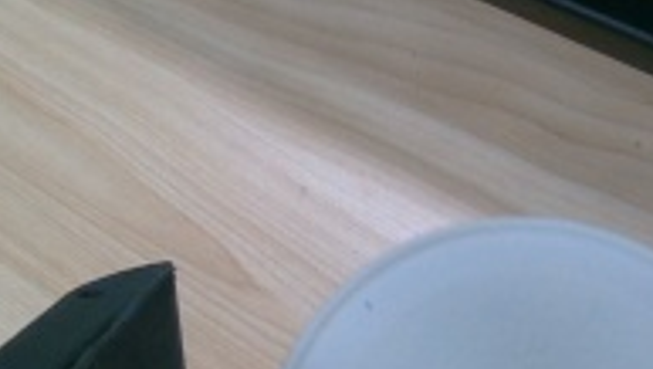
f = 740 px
> Report the depth value at point (258,69). Answer in centimetres.
Point (258,69) sits about 30.6 cm away.
> distance camera point (414,55)
Answer in centimetres.
It's 30.0 cm away.
> I'd like to know the distance between point (147,96) and point (512,130). Answer in centimetres.
Best guess: 14.4 cm.
> Tell me the distance from the viewpoint to point (326,35). Answer in centimetres.
About 31.2 cm from the camera.
